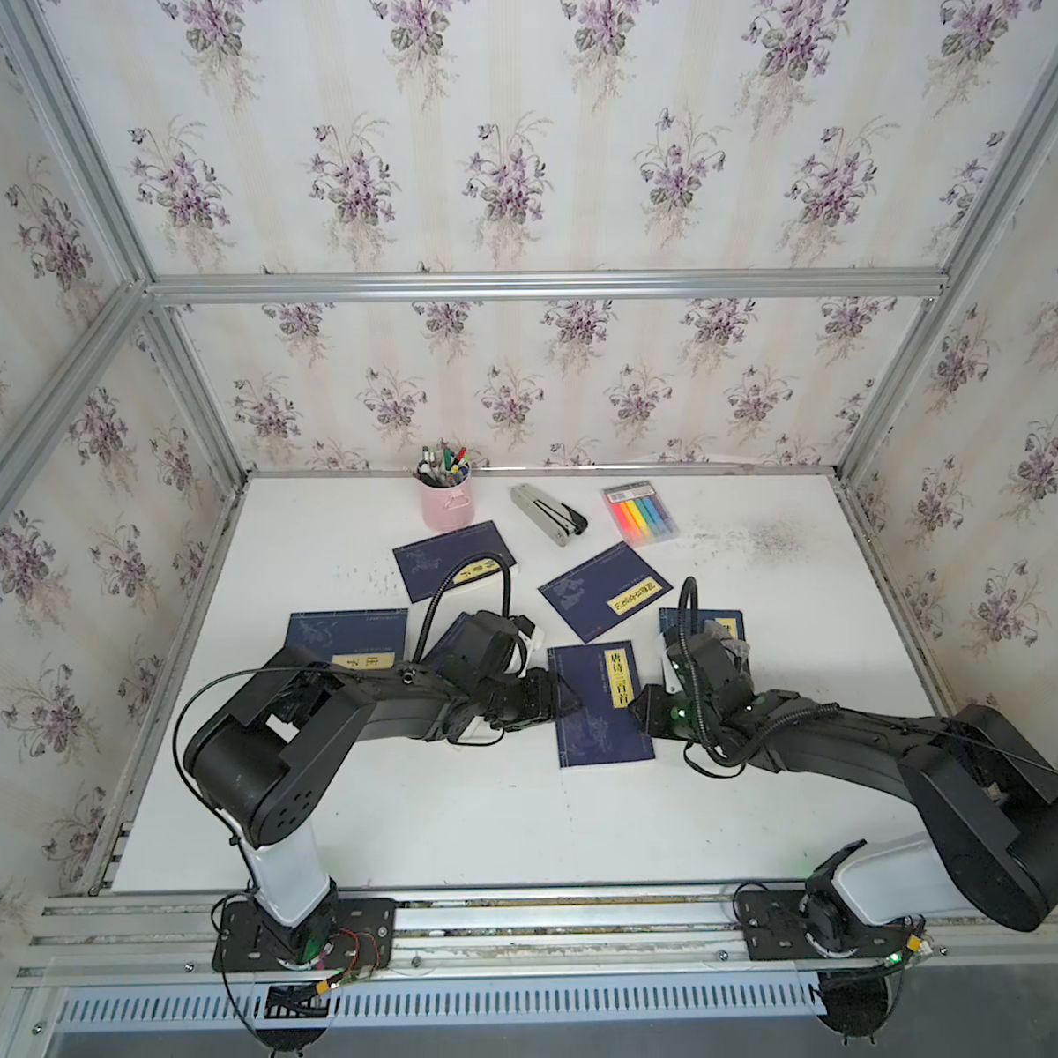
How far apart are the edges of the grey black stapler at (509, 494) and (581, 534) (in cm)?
15.5
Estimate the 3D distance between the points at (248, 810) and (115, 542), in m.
0.639
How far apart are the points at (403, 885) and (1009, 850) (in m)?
0.625
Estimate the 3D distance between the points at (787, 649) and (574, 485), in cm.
47.5
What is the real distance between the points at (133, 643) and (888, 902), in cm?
101.0
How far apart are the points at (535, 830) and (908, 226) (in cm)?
99.4
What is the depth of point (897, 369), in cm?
109.5
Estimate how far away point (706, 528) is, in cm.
116.0
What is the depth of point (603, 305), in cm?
104.6
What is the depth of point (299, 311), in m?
1.033
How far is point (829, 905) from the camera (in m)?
0.660
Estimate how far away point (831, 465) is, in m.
1.282
